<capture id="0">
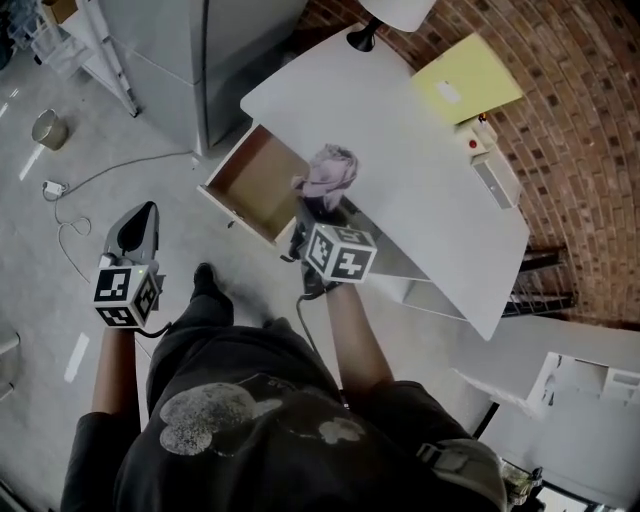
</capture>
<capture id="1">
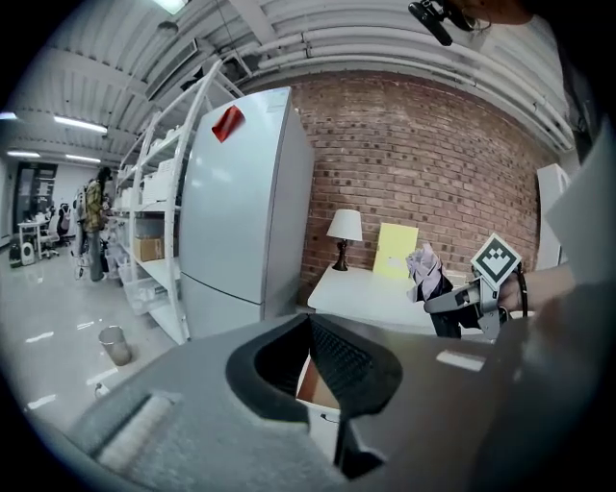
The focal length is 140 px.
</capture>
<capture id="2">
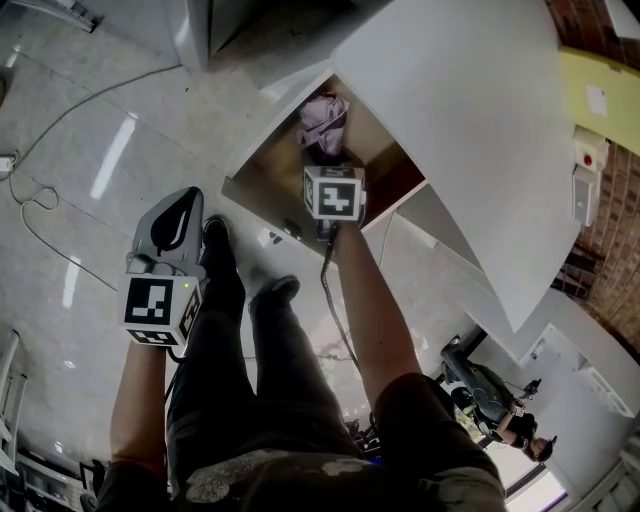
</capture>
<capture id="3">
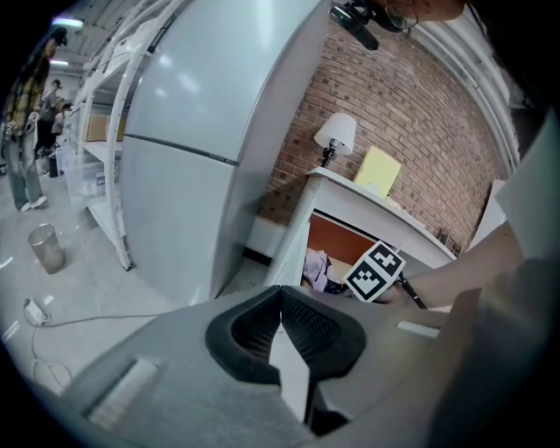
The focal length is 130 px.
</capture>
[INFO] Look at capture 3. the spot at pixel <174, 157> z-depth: 0.258 m
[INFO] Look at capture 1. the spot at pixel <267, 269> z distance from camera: 0.510 m
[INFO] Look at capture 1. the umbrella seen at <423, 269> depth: 0.247 m
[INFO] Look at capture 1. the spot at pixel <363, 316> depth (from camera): 0.393 m
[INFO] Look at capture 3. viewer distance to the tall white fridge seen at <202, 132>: 0.235 m
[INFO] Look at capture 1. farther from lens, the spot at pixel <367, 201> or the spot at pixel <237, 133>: the spot at pixel <367, 201>
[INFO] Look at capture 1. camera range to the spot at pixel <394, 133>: 0.816 m
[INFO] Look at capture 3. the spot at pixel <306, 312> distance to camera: 0.075 m
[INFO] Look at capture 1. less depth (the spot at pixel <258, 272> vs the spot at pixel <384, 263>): the spot at pixel <258, 272>
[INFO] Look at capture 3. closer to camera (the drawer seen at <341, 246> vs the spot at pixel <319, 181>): the spot at pixel <319, 181>
